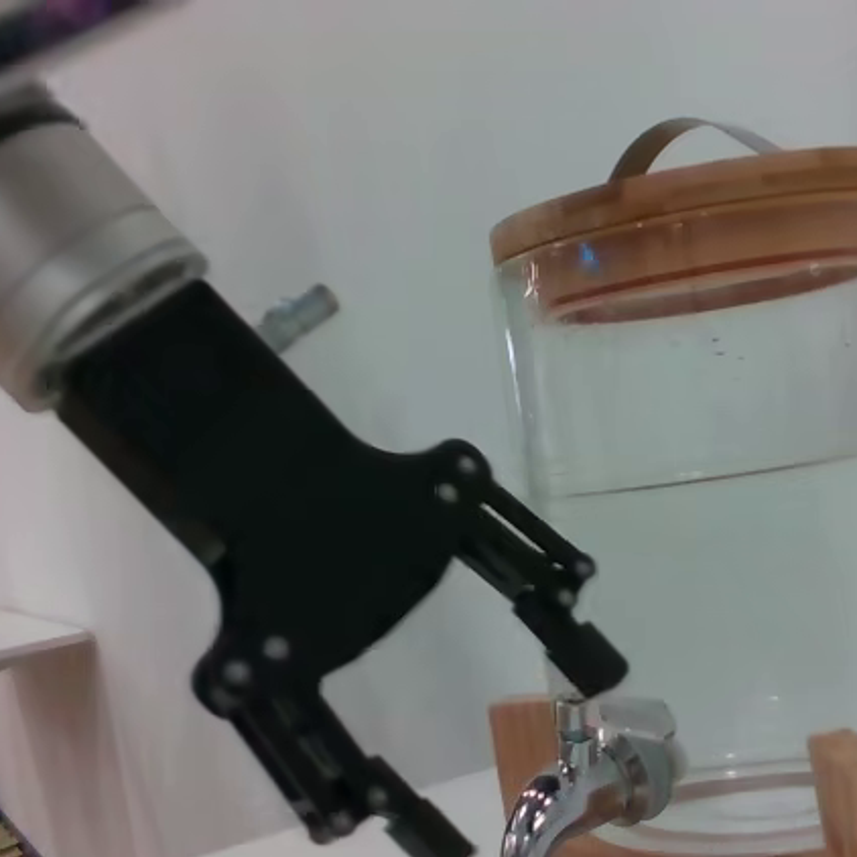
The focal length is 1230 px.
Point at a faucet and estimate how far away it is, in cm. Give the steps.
Pixel: (618, 766)
Edges: (540, 773), (653, 818)
Size in the image = √((653 - 540)² + (818 - 773)²) = 122 px
Actual size ≈ 4.1 cm
Distance from the camera = focal length × actual size / size in the image = 1230 × 4.1 / 122 = 41.3 cm
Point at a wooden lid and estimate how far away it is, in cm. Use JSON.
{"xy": [766, 177], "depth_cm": 38.3}
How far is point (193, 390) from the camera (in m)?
0.299
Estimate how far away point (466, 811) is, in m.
0.858
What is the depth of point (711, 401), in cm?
39.8
